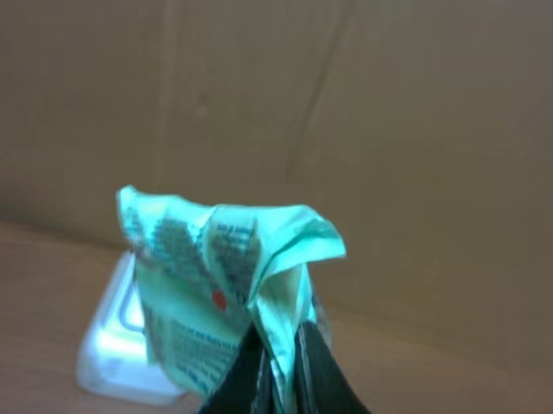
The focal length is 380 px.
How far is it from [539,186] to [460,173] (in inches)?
3.17

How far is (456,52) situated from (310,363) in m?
0.311

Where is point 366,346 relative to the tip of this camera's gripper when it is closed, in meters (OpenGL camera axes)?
(0.109, -0.136, -0.357)

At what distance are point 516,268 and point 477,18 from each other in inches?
11.59

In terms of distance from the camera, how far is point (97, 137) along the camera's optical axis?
404 millimetres

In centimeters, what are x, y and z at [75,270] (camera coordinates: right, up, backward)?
(-23.6, -7.5, -44.1)

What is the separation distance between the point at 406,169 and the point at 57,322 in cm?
39.2

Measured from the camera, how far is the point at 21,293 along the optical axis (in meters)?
0.404

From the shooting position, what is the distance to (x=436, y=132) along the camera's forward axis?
34.6 cm

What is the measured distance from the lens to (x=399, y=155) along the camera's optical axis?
36.7 cm

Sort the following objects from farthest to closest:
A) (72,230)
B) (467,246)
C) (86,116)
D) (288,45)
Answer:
(72,230)
(467,246)
(86,116)
(288,45)

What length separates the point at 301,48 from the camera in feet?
1.040

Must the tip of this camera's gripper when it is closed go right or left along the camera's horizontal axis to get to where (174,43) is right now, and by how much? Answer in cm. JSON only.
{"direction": "left", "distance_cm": 9.1}

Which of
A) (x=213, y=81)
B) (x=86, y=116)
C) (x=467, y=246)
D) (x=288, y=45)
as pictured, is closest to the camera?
(x=288, y=45)

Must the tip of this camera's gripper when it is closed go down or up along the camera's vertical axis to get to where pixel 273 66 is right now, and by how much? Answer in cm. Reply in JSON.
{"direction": "up", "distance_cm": 15.9}

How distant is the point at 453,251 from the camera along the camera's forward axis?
429 mm

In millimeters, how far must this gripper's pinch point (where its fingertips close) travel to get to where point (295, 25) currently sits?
280

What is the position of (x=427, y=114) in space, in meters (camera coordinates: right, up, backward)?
(0.138, 0.084, -0.336)

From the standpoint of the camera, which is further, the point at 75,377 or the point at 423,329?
the point at 423,329

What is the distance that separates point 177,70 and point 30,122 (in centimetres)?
18.8

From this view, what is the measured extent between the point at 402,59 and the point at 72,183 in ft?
1.277

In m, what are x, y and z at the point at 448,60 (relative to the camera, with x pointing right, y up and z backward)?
(0.142, 0.121, -0.304)

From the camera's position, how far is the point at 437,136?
0.348 metres

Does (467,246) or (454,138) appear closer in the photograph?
(454,138)

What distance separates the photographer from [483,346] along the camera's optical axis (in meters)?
0.491

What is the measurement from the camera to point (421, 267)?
1.477ft

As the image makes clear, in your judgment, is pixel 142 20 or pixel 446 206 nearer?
pixel 142 20
